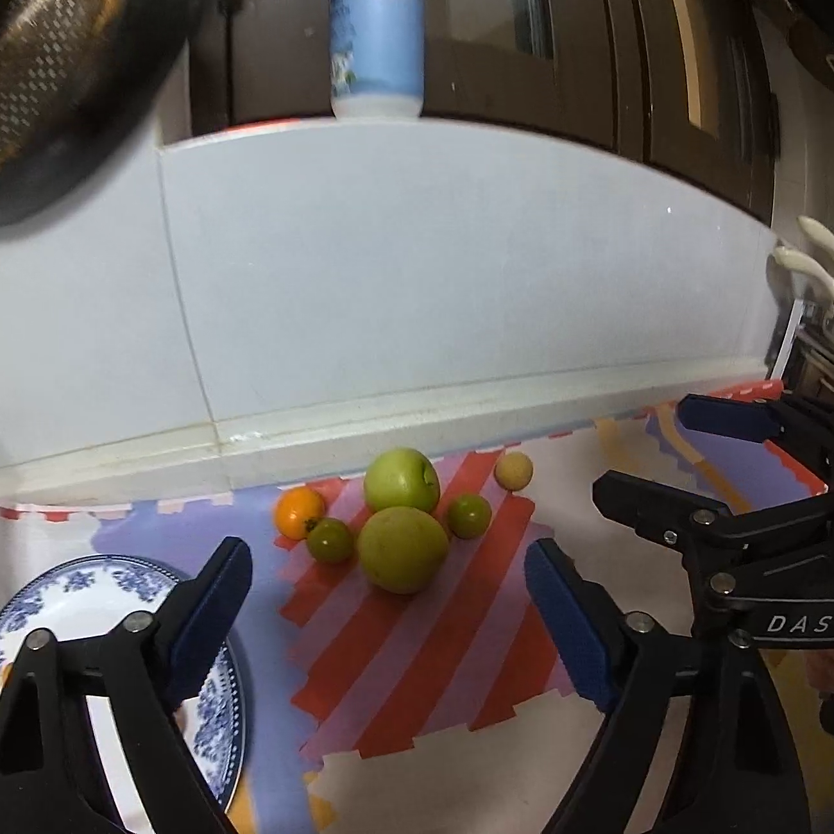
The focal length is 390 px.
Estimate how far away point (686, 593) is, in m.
0.192
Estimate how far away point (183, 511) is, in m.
0.258
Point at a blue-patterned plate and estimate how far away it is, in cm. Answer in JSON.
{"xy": [80, 598], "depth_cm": 19.1}
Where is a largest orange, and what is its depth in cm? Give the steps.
Pixel: (301, 508)
Opposite edges: (279, 532), (315, 491)
Apparent size = √((315 − 279)² + (532 − 491)²) = 55 px
Physical size ≈ 3.6 cm
Depth = focal length × physical size ÷ apparent size = 390 × 3.6 ÷ 55 = 25.5 cm
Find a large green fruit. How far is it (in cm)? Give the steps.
Pixel: (401, 545)
Opposite edges: (377, 585), (424, 512)
Apparent size = √((424 − 377)² + (585 − 512)²) = 87 px
Physical size ≈ 4.7 cm
Depth = focal length × physical size ÷ apparent size = 390 × 4.7 ÷ 87 = 21.1 cm
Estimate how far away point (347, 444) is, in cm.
27.8
